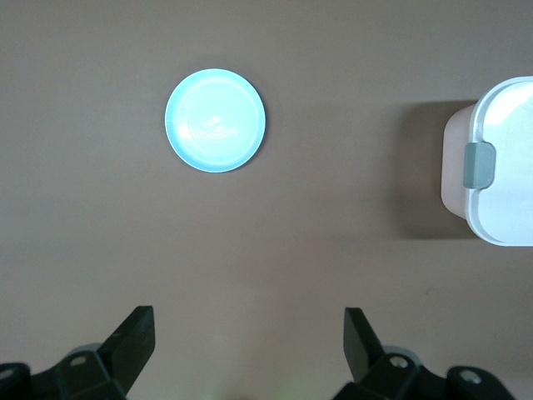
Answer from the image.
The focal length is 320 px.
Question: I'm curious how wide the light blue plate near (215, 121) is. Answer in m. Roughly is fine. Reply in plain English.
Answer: For the light blue plate near (215, 121), the width is 0.19 metres.

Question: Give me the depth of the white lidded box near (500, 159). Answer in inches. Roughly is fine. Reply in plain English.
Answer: The distance between the lens and the white lidded box near (500, 159) is 17 inches.

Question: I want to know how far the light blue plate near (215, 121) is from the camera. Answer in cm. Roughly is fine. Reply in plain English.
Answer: The light blue plate near (215, 121) sits 60 centimetres from the camera.

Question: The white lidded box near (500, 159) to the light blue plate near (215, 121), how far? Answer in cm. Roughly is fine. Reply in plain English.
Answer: The direct distance between the white lidded box near (500, 159) and the light blue plate near (215, 121) works out to 46 centimetres.

